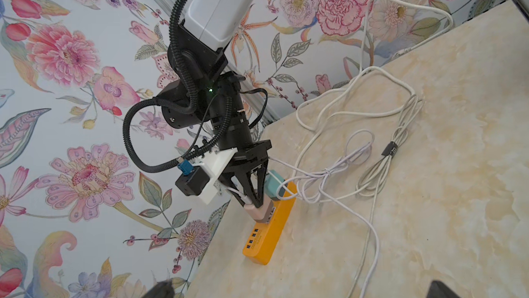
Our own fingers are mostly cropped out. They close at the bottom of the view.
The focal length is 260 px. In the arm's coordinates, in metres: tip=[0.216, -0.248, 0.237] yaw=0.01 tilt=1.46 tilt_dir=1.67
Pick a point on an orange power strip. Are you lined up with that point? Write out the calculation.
Orange power strip: at (262, 241)
Spot straight below the gripper: below the image
Gap right in the image ~ -0.239 m
Gap up in the image ~ 0.245 m
Image right, in the arm's axes = (cos(yaw), sin(yaw)) = (cos(0.01), sin(0.01)) = (1.000, 0.010)
Image up, in the arm's axes = (-sin(yaw), cos(yaw)) = (-0.010, 1.000)
Move = gap right * image right + gap up * image up = -0.239 * (1.000, 0.010) + 0.245 * (-0.010, 1.000) = (-0.241, 0.243) m
New position = tip + move = (0.216, -0.248) + (-0.241, 0.243) = (-0.025, -0.005) m
Distance to move = sqrt((-0.241)**2 + 0.243**2) = 0.342 m
Lined up (within 0.02 m)? 0.342 >= 0.02, so no
